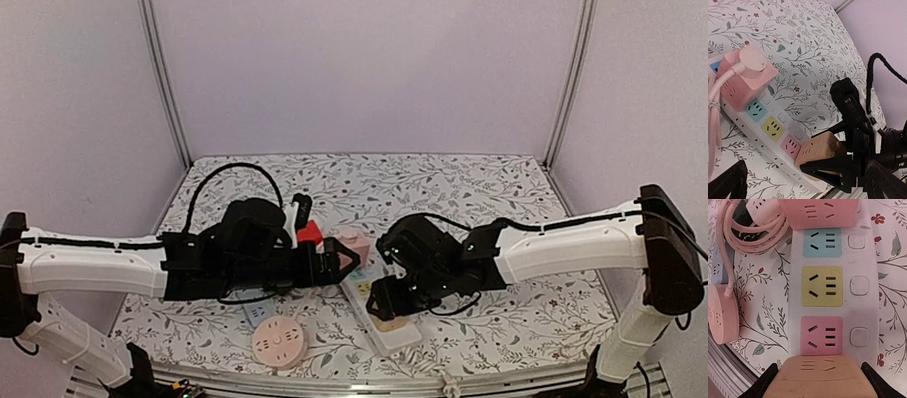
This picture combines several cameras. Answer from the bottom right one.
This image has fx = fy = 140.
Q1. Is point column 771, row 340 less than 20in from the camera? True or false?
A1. True.

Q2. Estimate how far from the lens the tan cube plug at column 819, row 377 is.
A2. ~2.7in.

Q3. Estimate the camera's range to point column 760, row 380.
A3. ~2.8in.

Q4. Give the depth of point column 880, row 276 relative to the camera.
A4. ~5.5in.

